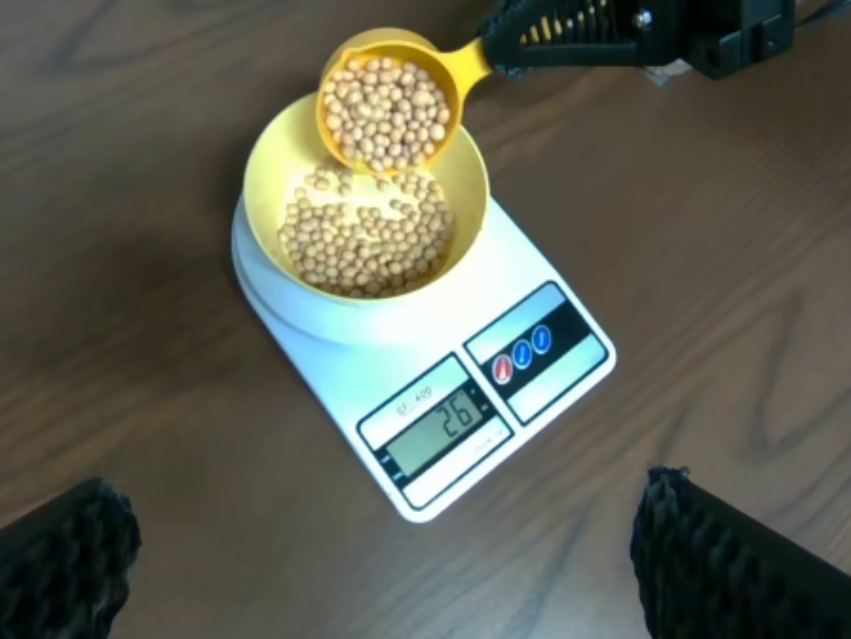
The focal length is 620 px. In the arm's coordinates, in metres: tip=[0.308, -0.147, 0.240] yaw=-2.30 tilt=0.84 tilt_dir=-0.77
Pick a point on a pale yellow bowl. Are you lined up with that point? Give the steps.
Pale yellow bowl: at (289, 151)
Going straight down, the gripper lands at: (362, 538)
Offset right in the image ≈ -0.045 m
Offset up in the image ≈ 0.189 m
Image right, in the arm's axes = (cos(yaw), sin(yaw)) = (cos(-2.30), sin(-2.30)) = (-0.666, -0.746)
Image up, in the arm's axes = (-sin(yaw), cos(yaw)) = (0.746, -0.666)
Move = offset right × image right + offset up × image up = -0.045 × (-0.666, -0.746) + 0.189 × (0.746, -0.666) = (0.171, -0.092) m
Goal = tip + move = (0.308, -0.147) + (0.171, -0.092) = (0.479, -0.239) m
Distance to move = √(0.171² + (-0.092)²) = 0.194 m
Lined up (within 0.02 m)? 0.194 ≥ 0.02, so no
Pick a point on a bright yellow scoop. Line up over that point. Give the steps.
Bright yellow scoop: at (456, 69)
Going straight down, the gripper lands at: (362, 538)
Offset right in the image ≈ 0.033 m
Offset up in the image ≈ 0.189 m
Image right, in the arm's axes = (cos(yaw), sin(yaw)) = (cos(-2.30), sin(-2.30)) = (-0.666, -0.746)
Image up, in the arm's axes = (-sin(yaw), cos(yaw)) = (0.746, -0.666)
Move = offset right × image right + offset up × image up = 0.033 × (-0.666, -0.746) + 0.189 × (0.746, -0.666) = (0.119, -0.150) m
Goal = tip + move = (0.308, -0.147) + (0.119, -0.150) = (0.427, -0.297) m
Distance to move = √(0.119² + (-0.150)²) = 0.191 m
Lined up to begin with (within 0.02 m)? 0.191 ≥ 0.02, so no
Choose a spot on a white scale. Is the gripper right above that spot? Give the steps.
White scale: at (445, 373)
Going straight down, the gripper lands at: (362, 538)
Offset right in the image ≈ 0.042 m
Offset up in the image ≈ 0.084 m
Image right, in the arm's axes = (cos(yaw), sin(yaw)) = (cos(-2.30), sin(-2.30)) = (-0.666, -0.746)
Image up, in the arm's axes = (-sin(yaw), cos(yaw)) = (0.746, -0.666)
Move = offset right × image right + offset up × image up = 0.042 × (-0.666, -0.746) + 0.084 × (0.746, -0.666) = (0.035, -0.087) m
Goal = tip + move = (0.308, -0.147) + (0.035, -0.087) = (0.343, -0.234) m
Distance to move = √(0.035² + (-0.087)²) = 0.094 m
Lined up (within 0.02 m)? 0.094 ≥ 0.02, so no
